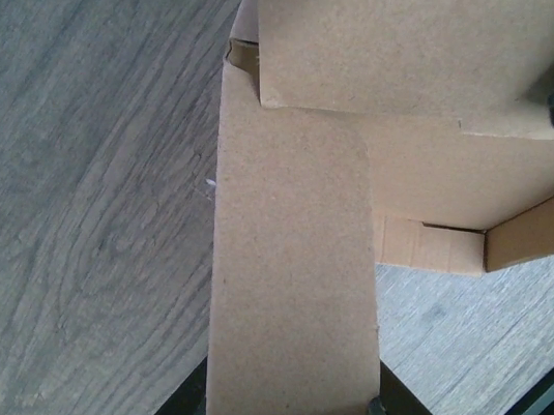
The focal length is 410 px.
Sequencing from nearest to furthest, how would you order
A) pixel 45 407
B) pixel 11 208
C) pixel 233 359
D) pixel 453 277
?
pixel 233 359 → pixel 453 277 → pixel 11 208 → pixel 45 407

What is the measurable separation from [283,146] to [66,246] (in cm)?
27.4

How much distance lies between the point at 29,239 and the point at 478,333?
32.7 centimetres

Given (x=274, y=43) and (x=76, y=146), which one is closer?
(x=274, y=43)

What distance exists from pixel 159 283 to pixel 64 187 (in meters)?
0.095

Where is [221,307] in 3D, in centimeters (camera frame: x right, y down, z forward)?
(-0.9, 1.6, 6.4)

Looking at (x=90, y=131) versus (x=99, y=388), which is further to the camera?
(x=99, y=388)

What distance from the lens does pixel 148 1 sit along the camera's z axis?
26.5cm

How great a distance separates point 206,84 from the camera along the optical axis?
268 millimetres

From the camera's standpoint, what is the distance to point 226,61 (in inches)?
2.96

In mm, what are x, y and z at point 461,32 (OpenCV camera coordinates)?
(28, -26, 60)

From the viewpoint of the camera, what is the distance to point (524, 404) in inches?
10.75

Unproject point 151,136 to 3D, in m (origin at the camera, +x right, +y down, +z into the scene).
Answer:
(-0.084, -0.048, 0.277)

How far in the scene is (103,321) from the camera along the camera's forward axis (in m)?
0.301

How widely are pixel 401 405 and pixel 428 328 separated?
235 millimetres

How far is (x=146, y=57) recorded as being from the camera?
0.270m

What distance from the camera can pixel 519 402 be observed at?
274 millimetres

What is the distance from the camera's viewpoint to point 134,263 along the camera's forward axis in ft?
0.957

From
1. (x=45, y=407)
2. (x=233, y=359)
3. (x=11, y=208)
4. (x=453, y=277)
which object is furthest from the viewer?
(x=45, y=407)

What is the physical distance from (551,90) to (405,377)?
0.259m

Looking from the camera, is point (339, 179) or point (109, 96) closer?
point (339, 179)

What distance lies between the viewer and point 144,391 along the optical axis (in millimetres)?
305
